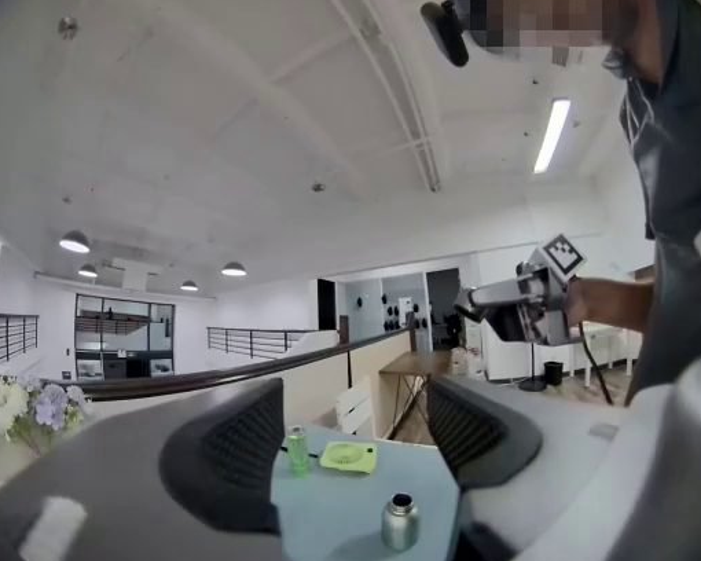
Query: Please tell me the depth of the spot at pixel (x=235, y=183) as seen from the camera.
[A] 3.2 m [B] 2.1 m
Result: A
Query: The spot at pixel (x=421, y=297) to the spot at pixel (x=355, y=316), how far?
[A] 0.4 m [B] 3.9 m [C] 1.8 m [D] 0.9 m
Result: C
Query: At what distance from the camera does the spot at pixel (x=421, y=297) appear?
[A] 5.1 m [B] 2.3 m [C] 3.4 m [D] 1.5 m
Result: A
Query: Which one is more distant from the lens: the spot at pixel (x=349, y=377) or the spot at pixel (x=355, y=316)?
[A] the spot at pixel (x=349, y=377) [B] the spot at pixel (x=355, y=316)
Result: B
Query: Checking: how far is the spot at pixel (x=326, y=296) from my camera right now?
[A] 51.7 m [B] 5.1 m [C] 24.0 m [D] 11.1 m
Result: B
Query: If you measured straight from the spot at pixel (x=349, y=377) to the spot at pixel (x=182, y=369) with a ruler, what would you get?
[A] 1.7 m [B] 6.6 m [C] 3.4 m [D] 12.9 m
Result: B
